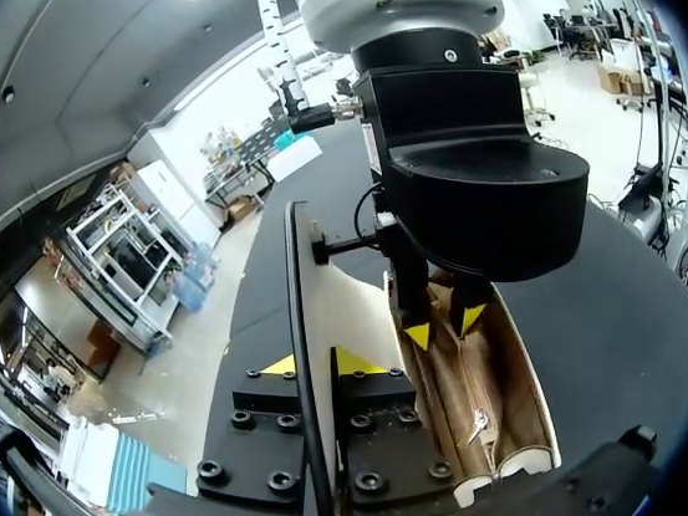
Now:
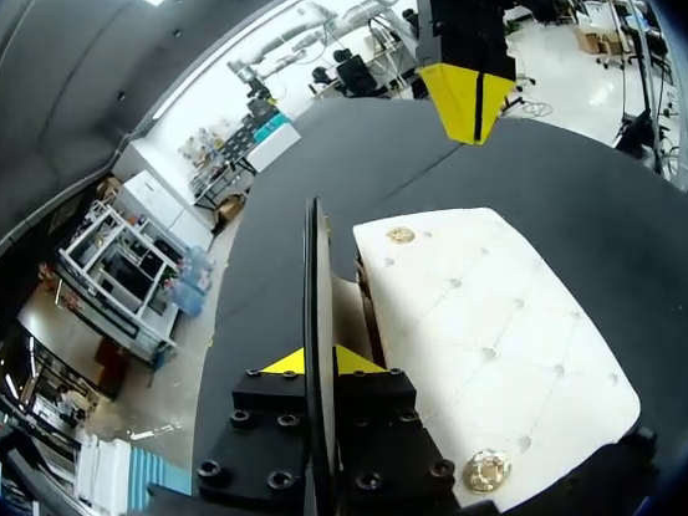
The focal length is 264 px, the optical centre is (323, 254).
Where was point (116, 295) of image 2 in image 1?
[118, 280]
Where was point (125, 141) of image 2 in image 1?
[143, 128]
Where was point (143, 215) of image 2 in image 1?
[153, 205]
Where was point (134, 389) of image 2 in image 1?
[124, 374]
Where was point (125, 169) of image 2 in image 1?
[140, 156]
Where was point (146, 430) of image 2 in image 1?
[129, 416]
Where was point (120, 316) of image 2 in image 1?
[119, 302]
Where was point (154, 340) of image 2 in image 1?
[151, 329]
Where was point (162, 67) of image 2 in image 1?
[189, 60]
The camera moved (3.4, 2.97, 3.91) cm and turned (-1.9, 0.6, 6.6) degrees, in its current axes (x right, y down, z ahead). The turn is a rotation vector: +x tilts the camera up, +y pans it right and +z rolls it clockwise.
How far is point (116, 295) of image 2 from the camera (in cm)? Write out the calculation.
Same point in image 1: (118, 280)
Lens distortion: too large to triangulate
Estimated depth ≈ 256.2 cm
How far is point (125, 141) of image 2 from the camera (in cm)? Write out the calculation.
Same point in image 1: (143, 128)
Lens distortion: too large to triangulate
Estimated depth ≈ 397.4 cm
